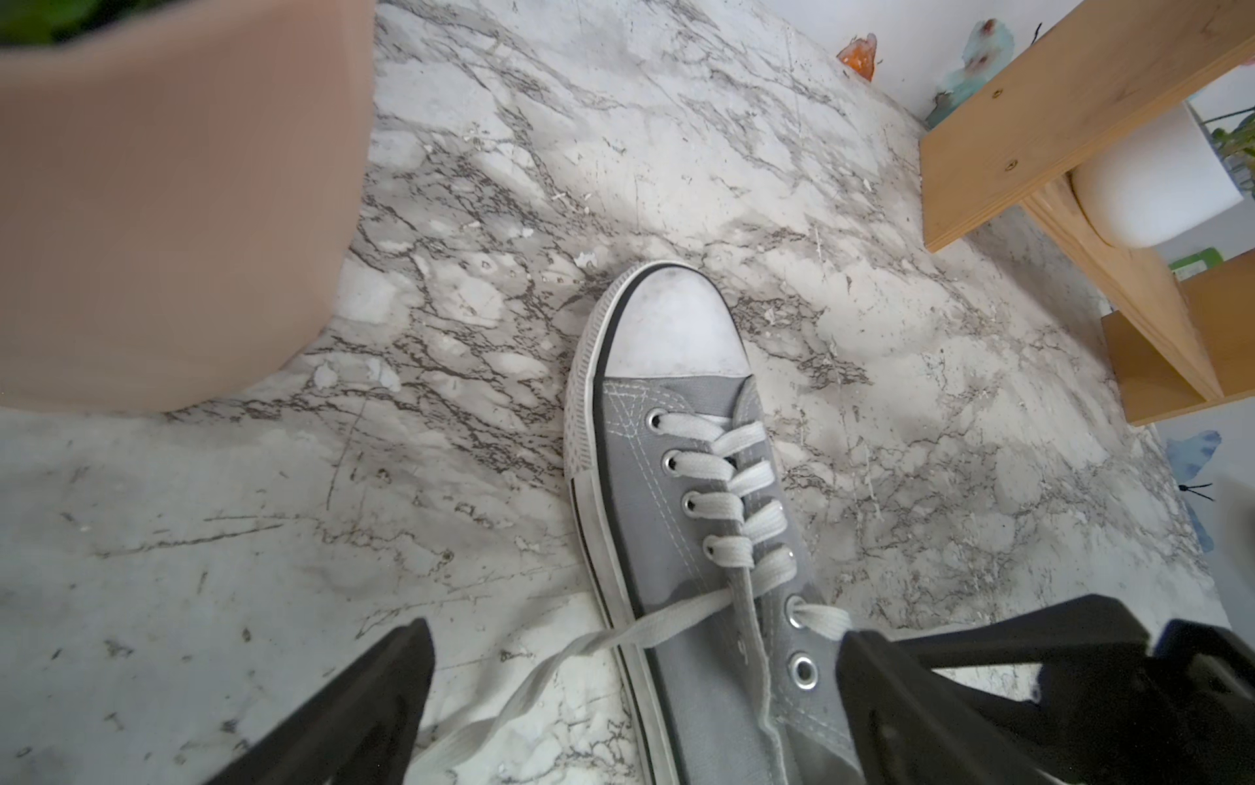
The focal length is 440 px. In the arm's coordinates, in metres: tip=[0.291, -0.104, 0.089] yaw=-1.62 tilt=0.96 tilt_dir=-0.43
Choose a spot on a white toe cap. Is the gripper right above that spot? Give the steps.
White toe cap: pixel (673, 336)
Spot straight below the gripper: (532, 627)
Gap right in the picture ≈ 0.029 m
Gap up in the picture ≈ 0.092 m
Picture right, in the arm's axes = (cos(yaw), sin(yaw)) = (cos(-1.62), sin(-1.62)) = (-0.049, -0.999)
Picture up, in the arm's axes = (-sin(yaw), cos(yaw)) = (0.999, -0.049)
Move = gap right × picture right + gap up × picture up = 0.029 × (-0.049, -0.999) + 0.092 × (0.999, -0.049) = (0.090, -0.033) m
Goal = tip + move = (0.291, -0.104) + (0.090, -0.033) = (0.381, -0.137) m
Length of the move = √(0.090² + (-0.033)²) = 0.096 m
Lined up (within 0.02 m)? 0.096 ≥ 0.02, so no
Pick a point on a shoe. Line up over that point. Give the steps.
Shoe: pixel (725, 633)
Spot straight below the gripper: (532, 627)
Gap right in the picture ≈ 0.043 m
Gap up in the picture ≈ 0.000 m
Picture right, in the arm's axes = (cos(yaw), sin(yaw)) = (cos(-1.62), sin(-1.62)) = (-0.049, -0.999)
Picture up, in the arm's axes = (-sin(yaw), cos(yaw)) = (0.999, -0.049)
Move = gap right × picture right + gap up × picture up = 0.043 × (-0.049, -0.999) + 0.000 × (0.999, -0.049) = (-0.002, -0.043) m
Goal = tip + move = (0.291, -0.104) + (-0.002, -0.043) = (0.289, -0.147) m
Length of the move = √((-0.002)² + (-0.043)²) = 0.043 m
Lined up to begin with (within 0.02 m)? 0.043 ≥ 0.02, so no
